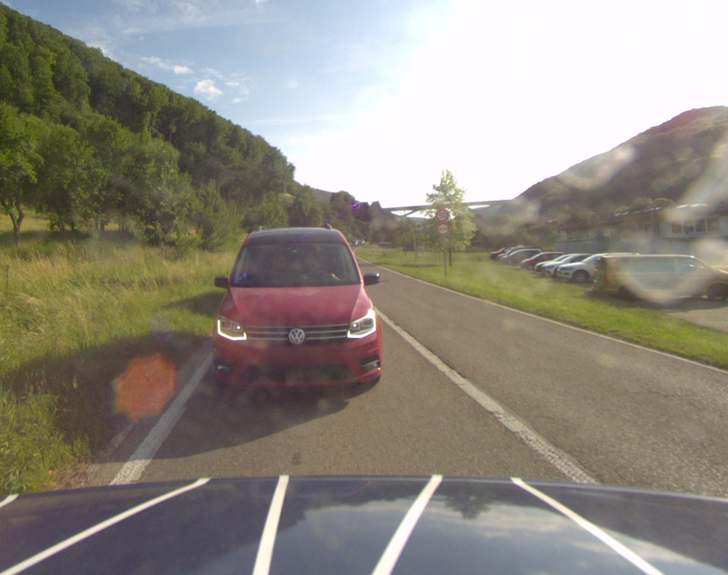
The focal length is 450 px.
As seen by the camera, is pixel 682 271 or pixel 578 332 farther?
pixel 682 271

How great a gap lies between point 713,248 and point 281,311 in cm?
5312

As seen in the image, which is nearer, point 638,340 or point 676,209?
point 638,340

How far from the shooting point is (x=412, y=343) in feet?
25.7

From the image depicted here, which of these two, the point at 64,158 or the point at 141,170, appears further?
the point at 141,170

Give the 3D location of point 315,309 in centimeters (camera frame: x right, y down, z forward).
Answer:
(-55, 22, 471)

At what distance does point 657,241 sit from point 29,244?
5952 centimetres

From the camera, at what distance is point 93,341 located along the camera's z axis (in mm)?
7196

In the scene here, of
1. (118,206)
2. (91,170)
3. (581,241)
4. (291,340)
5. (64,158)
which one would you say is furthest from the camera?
(581,241)

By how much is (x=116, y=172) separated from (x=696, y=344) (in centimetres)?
2641

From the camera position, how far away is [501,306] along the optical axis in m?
12.1

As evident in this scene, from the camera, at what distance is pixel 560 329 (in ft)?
30.7

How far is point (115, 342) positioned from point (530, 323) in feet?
25.9

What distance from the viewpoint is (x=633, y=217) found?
58.1 meters

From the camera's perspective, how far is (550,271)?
33495 millimetres

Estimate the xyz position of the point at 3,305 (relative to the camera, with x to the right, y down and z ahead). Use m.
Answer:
(-8.02, 0.44, 8.85)

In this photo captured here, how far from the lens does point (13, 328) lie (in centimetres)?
837

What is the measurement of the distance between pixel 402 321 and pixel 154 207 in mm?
18174

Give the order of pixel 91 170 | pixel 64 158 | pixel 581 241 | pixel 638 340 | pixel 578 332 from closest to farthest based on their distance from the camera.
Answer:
pixel 638 340 → pixel 578 332 → pixel 64 158 → pixel 91 170 → pixel 581 241

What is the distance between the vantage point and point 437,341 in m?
8.04

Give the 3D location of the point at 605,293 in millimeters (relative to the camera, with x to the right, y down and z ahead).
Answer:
(10105, 169, 21877)

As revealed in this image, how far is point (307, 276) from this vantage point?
7150 mm

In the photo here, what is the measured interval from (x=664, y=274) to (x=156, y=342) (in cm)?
2127
